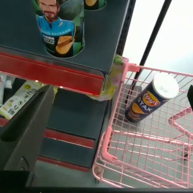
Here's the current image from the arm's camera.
Question: Report the depth value at the surface at (10, 12). [metres]
Answer: 0.324

Question: How far does the camera sit from the dark blue chip can at (148, 100) in metres?
Answer: 0.449

Question: If you stretched a string from the surface at (74, 117) straight to the dark blue chip can at (148, 100), how long would it be in metres?
Answer: 0.325

Question: Quick one: the surface at (174, 26) nearer the lens than the surface at (132, 53)?
Answer: no

